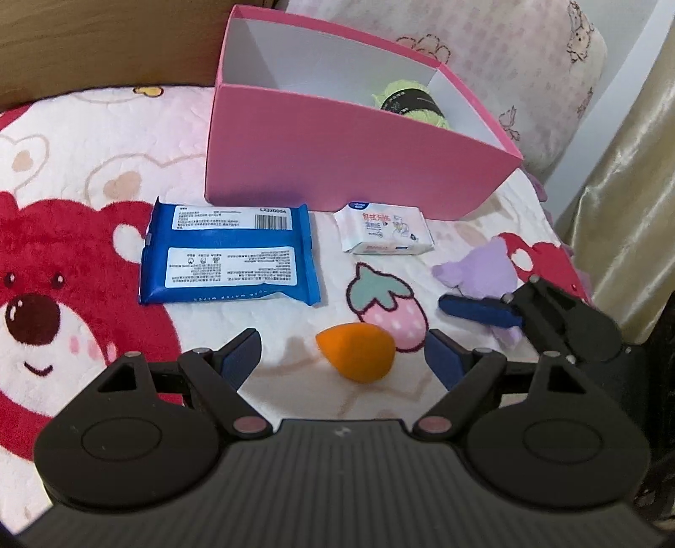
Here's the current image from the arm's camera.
Query: Between the pink box at x=349, y=160 and the small white tissue pack at x=384, y=230, which one has the shorter length in reality?
Result: the small white tissue pack
Query: Work out the camera-relative left/right, up/down and forward/back move that takes the pink box at x=349, y=160 to the spot where the blue wipes pack at x=230, y=253 is.
Result: 3.3 in left; 2.7 in down; 0.8 in back
Query: From the camera's view, to reach the blue wipes pack at x=230, y=253, which way must the orange egg-shaped sponge travel horizontally?
Result: left
Query: Which horizontal direction in the frame leads the purple plush to the orange egg-shaped sponge?
Result: left
Query: To end up at the small white tissue pack at x=384, y=230, should the blue wipes pack at x=230, y=253 be nudged left or right?
Result: right
Query: In the image, to move the small white tissue pack at x=384, y=230 to the orange egg-shaped sponge, is the direction down or up?
Result: down
Query: To get to the pink box at x=349, y=160, does the purple plush need to travel up or down in the frame?
Result: up
